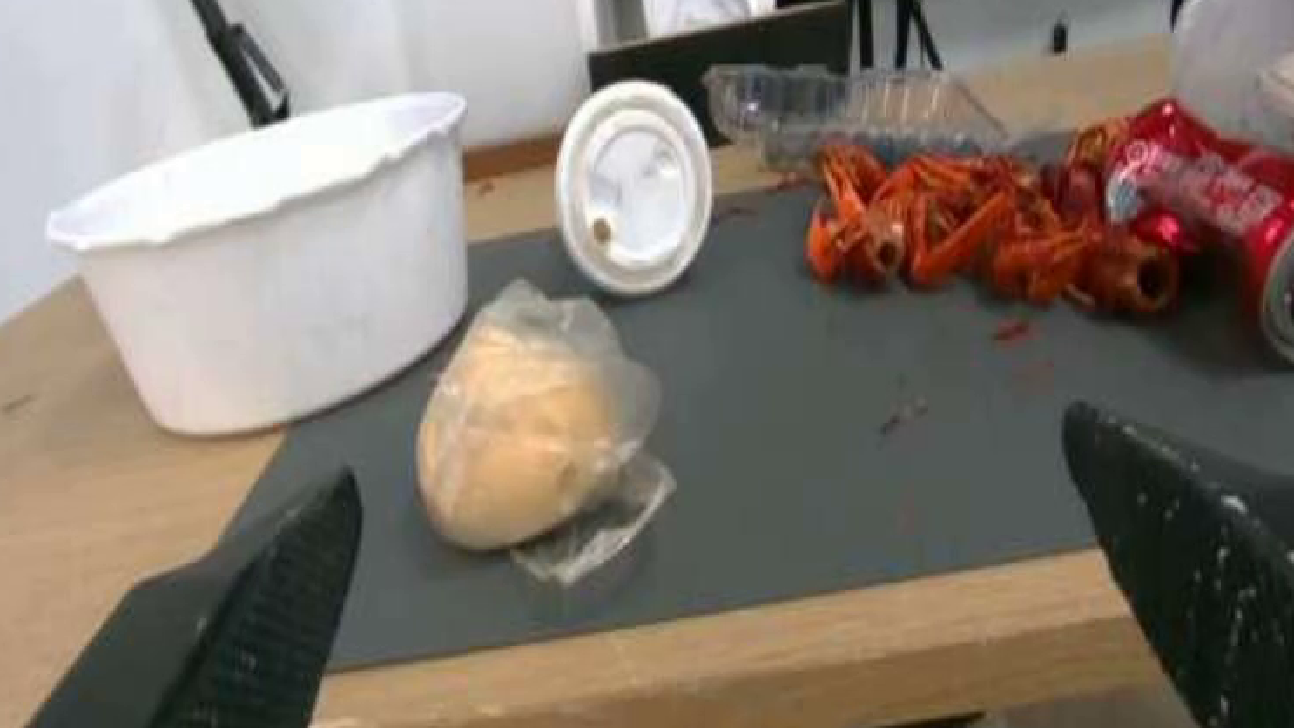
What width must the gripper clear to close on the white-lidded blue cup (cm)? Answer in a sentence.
The white-lidded blue cup has a width of 9.0 cm.

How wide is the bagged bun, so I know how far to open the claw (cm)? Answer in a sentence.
The bagged bun has a width of 9.1 cm.

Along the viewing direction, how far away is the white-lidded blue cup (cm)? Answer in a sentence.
The white-lidded blue cup lies at roughly 47.1 cm from the camera.

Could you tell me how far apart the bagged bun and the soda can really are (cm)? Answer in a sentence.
The segment joining the bagged bun and the soda can has a length of 28.0 cm.

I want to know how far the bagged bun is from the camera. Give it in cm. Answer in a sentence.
Looking through the camera, the bagged bun is about 30.0 cm away.

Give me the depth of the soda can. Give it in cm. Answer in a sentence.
In camera coordinates, the soda can has a depth of 30.7 cm.

